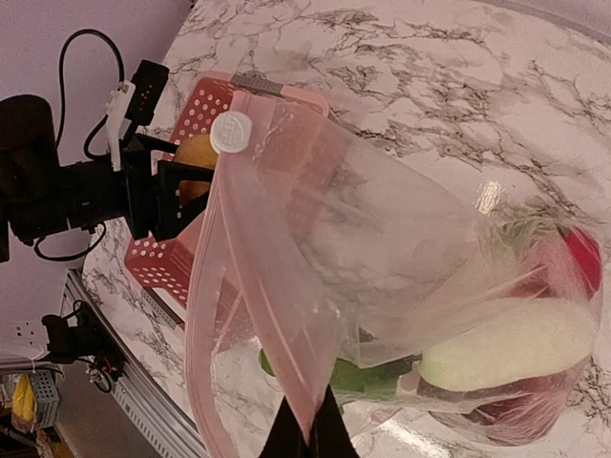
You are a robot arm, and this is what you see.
Which sits further from the lens, the spot at (524, 309) or the spot at (469, 265)? spot at (469, 265)
Could you estimate how far the spot at (555, 362) is from the camera? Measure in metres. Number only. 0.210
Which object has the greater depth, the spot at (94, 180) or the spot at (346, 153)? spot at (346, 153)
Between the spot at (158, 213) and the spot at (441, 156), what's closest to the camera? spot at (158, 213)
Please determine how far apart the spot at (94, 180) and the spot at (555, 362) are. Measure in metres. Number only. 0.424
How far off is the spot at (524, 309) from the spot at (469, 265)? Measure in metres. Number only. 0.070
